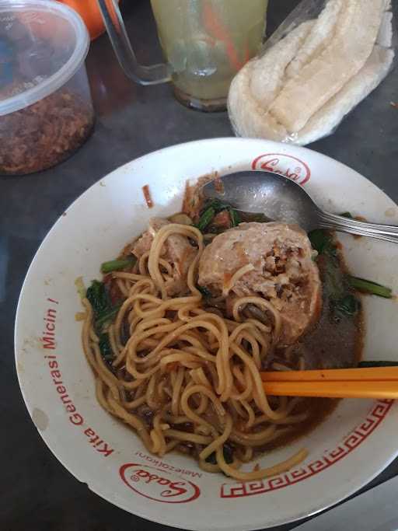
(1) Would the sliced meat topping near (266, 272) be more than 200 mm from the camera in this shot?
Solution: yes
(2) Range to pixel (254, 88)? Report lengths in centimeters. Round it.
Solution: It's 37 cm away.
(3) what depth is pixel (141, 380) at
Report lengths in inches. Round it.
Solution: I'd estimate 12 in.
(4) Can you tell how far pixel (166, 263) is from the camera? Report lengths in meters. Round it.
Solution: About 0.33 m.
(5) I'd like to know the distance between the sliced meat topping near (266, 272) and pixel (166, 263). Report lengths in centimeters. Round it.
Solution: 5 cm
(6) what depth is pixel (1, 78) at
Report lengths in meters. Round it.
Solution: It's about 0.38 m away.
